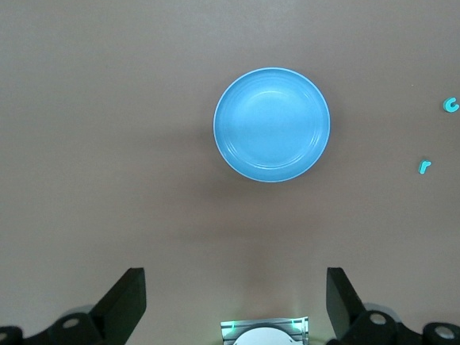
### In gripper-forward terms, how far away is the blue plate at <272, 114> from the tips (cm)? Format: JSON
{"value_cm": 38.1}

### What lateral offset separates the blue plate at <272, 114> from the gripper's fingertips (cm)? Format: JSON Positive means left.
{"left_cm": -3.8}

